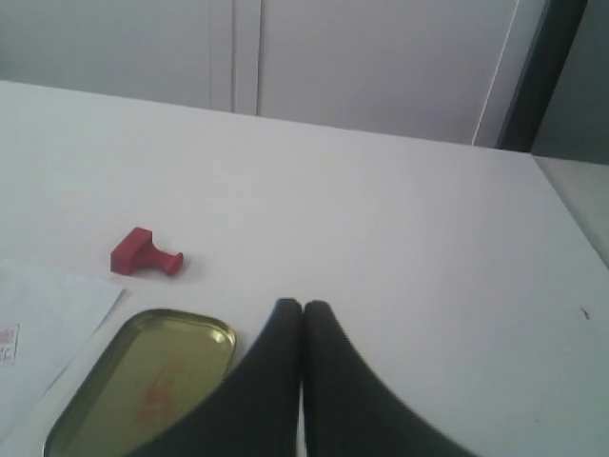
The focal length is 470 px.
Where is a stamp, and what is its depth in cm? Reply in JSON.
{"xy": [143, 253], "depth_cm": 42.1}
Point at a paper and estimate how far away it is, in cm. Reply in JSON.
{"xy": [44, 319], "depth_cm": 36.7}
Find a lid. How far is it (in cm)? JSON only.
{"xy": [143, 380], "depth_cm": 32.6}
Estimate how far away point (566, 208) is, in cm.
56.0
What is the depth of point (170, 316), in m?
0.38
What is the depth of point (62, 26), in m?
0.89
